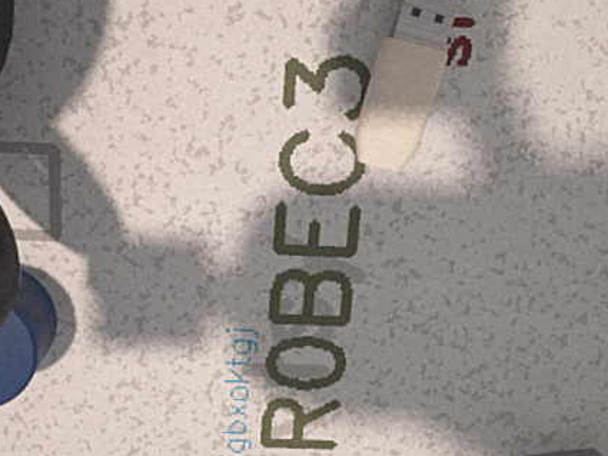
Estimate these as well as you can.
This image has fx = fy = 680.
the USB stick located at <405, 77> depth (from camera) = 15.3 centimeters.
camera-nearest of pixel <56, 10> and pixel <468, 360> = Pixel <56, 10>.
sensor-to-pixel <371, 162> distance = 15.8 centimeters.
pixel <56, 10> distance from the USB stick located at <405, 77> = 7.9 centimeters.
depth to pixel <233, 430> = 17.5 centimeters.
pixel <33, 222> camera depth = 15.6 centimeters.
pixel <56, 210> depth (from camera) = 15.6 centimeters.
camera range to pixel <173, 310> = 16.6 centimeters.
